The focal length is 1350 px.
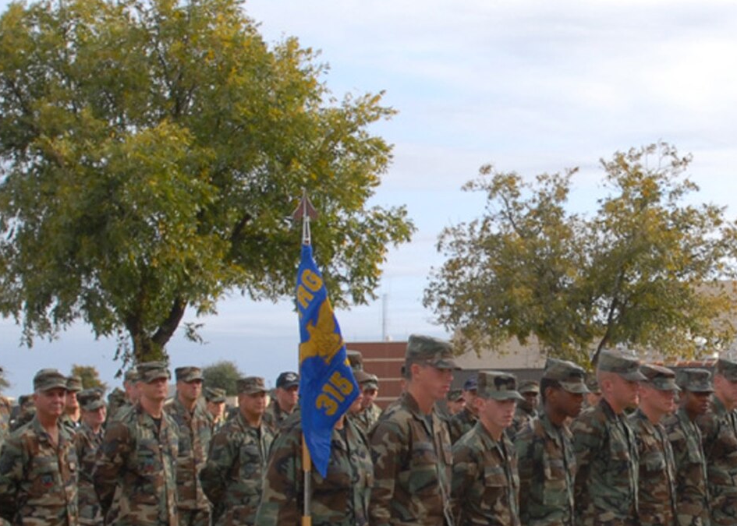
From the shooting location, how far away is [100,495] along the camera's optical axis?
12047 millimetres

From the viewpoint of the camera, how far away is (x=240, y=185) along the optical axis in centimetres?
2675

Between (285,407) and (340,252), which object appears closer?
(285,407)

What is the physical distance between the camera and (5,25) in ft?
89.8

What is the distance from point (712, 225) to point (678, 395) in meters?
19.0

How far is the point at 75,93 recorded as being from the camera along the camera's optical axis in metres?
27.0

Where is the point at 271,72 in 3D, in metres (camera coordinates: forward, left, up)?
(26.95, 1.88, 3.71)

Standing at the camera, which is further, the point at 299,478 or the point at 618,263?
the point at 618,263

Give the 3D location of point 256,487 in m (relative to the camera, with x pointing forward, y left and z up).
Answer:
(12.85, 1.06, -2.14)

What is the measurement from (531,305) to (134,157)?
31.7ft

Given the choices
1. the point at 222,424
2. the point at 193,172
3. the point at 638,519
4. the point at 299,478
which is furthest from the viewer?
the point at 193,172

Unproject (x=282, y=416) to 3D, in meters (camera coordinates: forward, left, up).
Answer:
(13.17, 0.83, -1.50)

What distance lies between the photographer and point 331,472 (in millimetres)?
7502

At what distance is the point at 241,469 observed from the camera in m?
12.7

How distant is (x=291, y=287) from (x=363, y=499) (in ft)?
65.9

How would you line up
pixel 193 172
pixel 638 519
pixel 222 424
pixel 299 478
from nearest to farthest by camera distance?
pixel 299 478, pixel 638 519, pixel 222 424, pixel 193 172

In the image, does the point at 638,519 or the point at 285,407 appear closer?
the point at 638,519

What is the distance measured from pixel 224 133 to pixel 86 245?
348cm

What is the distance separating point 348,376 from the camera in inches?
297

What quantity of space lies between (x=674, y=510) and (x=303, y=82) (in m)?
17.9

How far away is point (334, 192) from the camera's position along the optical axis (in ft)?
89.3

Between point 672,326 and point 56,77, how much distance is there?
45.9 feet

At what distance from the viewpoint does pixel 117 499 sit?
38.1 feet
